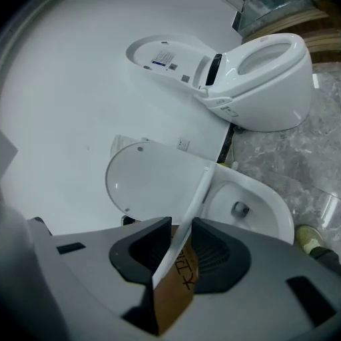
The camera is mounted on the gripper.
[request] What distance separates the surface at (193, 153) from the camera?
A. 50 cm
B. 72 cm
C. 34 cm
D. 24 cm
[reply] B
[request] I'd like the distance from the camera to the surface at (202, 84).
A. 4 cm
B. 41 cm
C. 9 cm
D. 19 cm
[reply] B
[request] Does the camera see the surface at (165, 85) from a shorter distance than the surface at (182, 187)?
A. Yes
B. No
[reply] B
